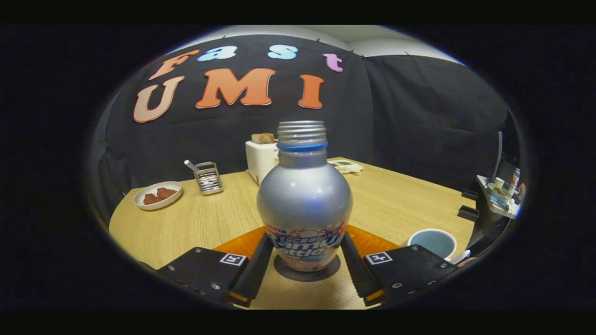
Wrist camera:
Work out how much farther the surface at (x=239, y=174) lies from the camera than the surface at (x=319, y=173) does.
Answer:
approximately 42.3 cm
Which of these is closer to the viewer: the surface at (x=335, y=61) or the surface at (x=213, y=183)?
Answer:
the surface at (x=213, y=183)
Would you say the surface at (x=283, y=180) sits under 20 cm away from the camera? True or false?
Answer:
true
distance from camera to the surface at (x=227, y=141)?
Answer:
approximately 51.4 cm
